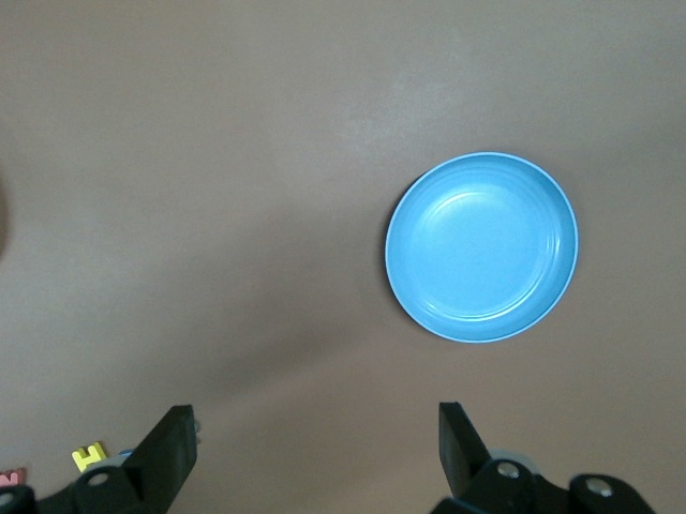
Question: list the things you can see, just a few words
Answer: round blue plate, small yellow and pink pieces, black gripper fingers

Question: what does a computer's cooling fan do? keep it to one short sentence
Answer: it moves air through the computer to carry heat away from its parts.

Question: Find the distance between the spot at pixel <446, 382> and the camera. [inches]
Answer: 18.7 in

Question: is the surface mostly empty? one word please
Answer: yes

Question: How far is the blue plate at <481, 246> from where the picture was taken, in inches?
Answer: 17.4 in

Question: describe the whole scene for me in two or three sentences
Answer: a round blue plate sits on a plain grayish-brown surface. two black gripper fingers reach in from the bottom edge, and small yellow and pink pieces are partly visible near the left one. soft shadows fall across the surface.

